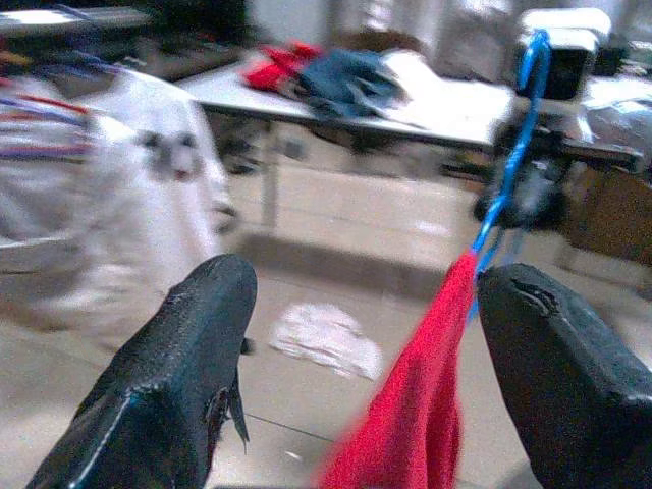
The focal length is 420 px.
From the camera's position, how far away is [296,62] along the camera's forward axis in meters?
1.164

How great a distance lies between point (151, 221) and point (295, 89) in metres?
0.580

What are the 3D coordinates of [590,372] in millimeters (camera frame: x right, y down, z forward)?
(40, 19, 62)

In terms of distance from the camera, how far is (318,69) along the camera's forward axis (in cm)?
107.2

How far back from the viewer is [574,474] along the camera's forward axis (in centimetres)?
6.6

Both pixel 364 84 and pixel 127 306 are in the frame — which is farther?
pixel 364 84

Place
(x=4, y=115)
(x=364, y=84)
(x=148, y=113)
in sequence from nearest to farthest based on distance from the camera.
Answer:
1. (x=4, y=115)
2. (x=148, y=113)
3. (x=364, y=84)

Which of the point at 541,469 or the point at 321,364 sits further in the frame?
the point at 321,364

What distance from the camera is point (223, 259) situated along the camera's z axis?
3.73 inches

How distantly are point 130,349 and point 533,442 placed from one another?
7.2cm

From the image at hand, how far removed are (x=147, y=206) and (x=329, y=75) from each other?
0.596m

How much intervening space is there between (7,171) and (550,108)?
78.7 centimetres

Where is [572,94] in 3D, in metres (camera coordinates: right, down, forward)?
(0.163, -0.102, 0.273)

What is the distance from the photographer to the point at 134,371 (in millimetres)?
60

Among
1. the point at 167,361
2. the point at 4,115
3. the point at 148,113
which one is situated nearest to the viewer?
the point at 167,361

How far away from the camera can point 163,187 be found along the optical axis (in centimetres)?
86.8

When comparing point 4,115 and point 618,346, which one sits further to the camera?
point 4,115

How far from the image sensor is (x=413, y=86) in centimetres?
105.0

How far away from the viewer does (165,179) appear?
2.852 feet

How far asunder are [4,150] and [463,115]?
0.973m

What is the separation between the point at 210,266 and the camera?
0.090 m

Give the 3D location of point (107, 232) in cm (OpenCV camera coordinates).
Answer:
(-38.3, -2.4, 71.1)
